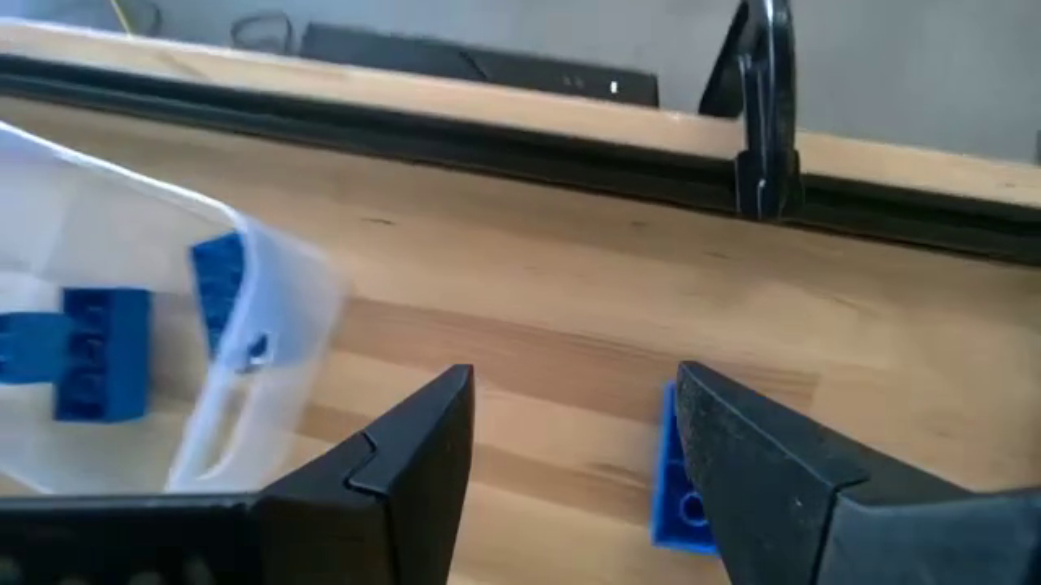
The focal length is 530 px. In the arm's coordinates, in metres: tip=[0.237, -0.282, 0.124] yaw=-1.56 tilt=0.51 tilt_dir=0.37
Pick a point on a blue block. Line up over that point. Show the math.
Blue block: at (103, 384)
Spot straight below the gripper: (609, 370)
Gap right in the picture ≈ -0.234 m
Gap up in the picture ≈ -0.008 m
Picture right, in the arm's axes = (cos(yaw), sin(yaw)) = (cos(-1.56), sin(-1.56)) = (0.011, -1.000)
Picture up, in the arm's axes = (-sin(yaw), cos(yaw)) = (1.000, 0.011)
Move = gap right × picture right + gap up × picture up = -0.234 × (0.011, -1.000) + (-0.008) × (1.000, 0.011) = (-0.011, 0.234) m
Target = tip + move = (0.237, -0.282) + (-0.011, 0.234) = (0.226, -0.048) m
Length of the move = √((-0.011)² + 0.234²) = 0.234 m
Lined up before moving (within 0.02 m)? 0.234 ≥ 0.02, so no
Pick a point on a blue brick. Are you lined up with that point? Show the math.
Blue brick: at (34, 332)
Spot straight below the gripper: (609, 370)
Gap right in the picture ≈ -0.258 m
Gap up in the picture ≈ 0.016 m
Picture right, in the arm's axes = (cos(yaw), sin(yaw)) = (cos(-1.56), sin(-1.56)) = (0.011, -1.000)
Picture up, in the arm's axes = (-sin(yaw), cos(yaw)) = (1.000, 0.011)
Move = gap right × picture right + gap up × picture up = -0.258 × (0.011, -1.000) + 0.016 × (1.000, 0.011) = (0.013, 0.258) m
Target = tip + move = (0.237, -0.282) + (0.013, 0.258) = (0.250, -0.024) m
Length of the move = √(0.013² + 0.258²) = 0.258 m
Lined up (within 0.02 m)? 0.258 ≥ 0.02, so no
